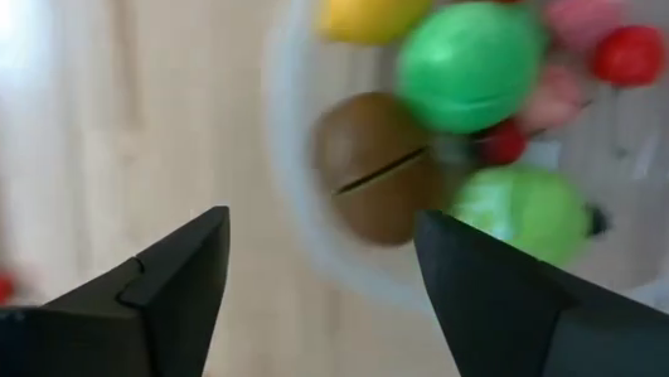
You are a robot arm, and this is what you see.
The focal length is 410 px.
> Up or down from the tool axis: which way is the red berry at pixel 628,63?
Move the gripper up.
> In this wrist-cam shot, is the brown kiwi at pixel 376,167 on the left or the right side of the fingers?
Hmm, right.
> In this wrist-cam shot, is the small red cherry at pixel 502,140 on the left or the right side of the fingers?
Hmm, right.
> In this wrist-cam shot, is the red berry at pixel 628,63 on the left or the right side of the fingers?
Hmm, right.
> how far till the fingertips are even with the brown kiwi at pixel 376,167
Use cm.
5.6 centimeters or so.
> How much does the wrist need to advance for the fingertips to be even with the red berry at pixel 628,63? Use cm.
Close to 6.0 centimeters.
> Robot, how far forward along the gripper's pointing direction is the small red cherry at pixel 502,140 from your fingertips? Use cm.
I'd say 6.3 centimeters.
